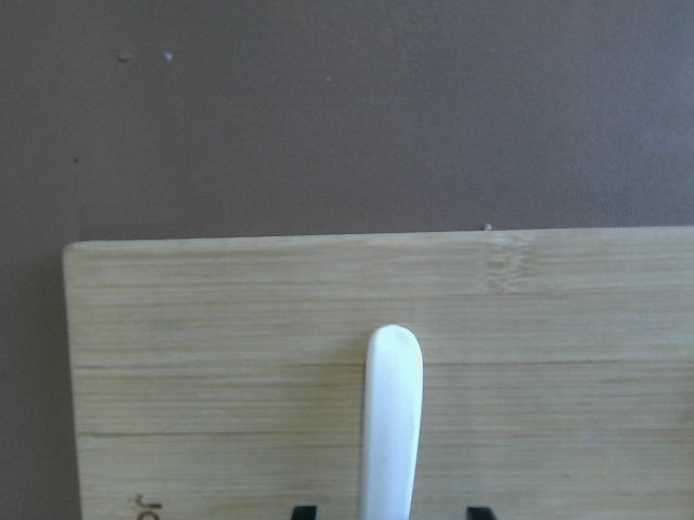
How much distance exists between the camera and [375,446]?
0.147 m

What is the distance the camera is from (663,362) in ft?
0.524

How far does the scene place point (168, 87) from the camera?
0.175 meters

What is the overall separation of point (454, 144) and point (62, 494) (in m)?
0.194

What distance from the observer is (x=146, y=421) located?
166mm

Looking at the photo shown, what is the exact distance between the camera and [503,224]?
0.175m

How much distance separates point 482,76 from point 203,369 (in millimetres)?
136

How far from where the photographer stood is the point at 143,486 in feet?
0.550

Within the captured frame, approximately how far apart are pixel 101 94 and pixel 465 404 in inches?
6.44

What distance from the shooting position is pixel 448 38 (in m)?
0.171

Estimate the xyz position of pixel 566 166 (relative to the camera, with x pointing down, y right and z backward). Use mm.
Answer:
(-32, 75, -173)

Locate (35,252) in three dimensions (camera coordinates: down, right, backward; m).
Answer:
(-0.002, -0.113, -0.181)

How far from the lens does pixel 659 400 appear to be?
16.1 centimetres

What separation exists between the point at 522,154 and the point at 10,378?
0.202m

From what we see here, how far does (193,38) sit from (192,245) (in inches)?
2.86

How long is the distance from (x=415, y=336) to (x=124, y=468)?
0.107 m

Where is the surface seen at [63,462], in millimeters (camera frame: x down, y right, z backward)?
(76, -106, -187)

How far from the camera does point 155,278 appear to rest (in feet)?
0.534
